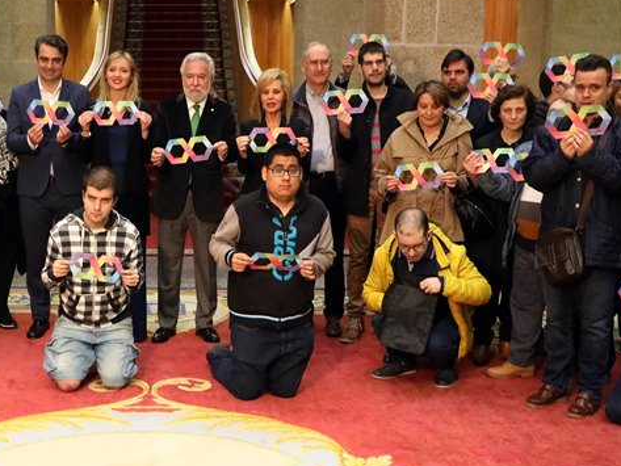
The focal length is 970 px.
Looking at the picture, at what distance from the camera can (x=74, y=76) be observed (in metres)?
15.9

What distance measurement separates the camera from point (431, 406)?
14.7 feet

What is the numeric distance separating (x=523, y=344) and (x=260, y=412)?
4.58ft

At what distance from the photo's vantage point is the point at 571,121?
4288 mm

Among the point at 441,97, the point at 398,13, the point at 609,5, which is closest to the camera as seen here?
the point at 441,97

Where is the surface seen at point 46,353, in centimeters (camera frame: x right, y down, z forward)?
(-127, 58, 455)

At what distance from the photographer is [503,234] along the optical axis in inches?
200

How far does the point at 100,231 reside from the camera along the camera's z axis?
4.62 metres

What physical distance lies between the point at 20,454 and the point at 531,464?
1.98 meters

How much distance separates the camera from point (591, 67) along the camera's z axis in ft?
13.8

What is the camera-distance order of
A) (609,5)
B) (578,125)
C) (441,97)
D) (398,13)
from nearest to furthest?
1. (578,125)
2. (441,97)
3. (398,13)
4. (609,5)

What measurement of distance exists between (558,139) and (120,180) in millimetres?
2245

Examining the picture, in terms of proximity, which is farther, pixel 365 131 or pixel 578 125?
pixel 365 131

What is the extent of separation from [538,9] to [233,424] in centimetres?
704

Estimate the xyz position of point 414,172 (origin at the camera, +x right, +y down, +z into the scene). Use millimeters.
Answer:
(491, -290, 4792)

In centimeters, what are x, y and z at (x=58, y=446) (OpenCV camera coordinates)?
(-100, 86, 375)

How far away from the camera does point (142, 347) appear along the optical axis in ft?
17.3

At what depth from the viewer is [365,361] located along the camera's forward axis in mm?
5139

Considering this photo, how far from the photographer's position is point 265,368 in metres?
4.55

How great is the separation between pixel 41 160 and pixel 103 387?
4.43ft

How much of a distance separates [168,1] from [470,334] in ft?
38.3

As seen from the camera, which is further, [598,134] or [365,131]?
[365,131]
